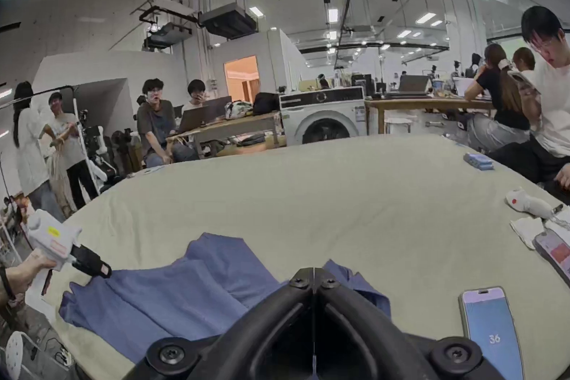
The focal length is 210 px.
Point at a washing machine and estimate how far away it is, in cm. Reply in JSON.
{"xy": [323, 115], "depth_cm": 136.4}
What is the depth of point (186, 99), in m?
5.149
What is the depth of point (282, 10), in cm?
592.8
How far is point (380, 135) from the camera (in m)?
1.060
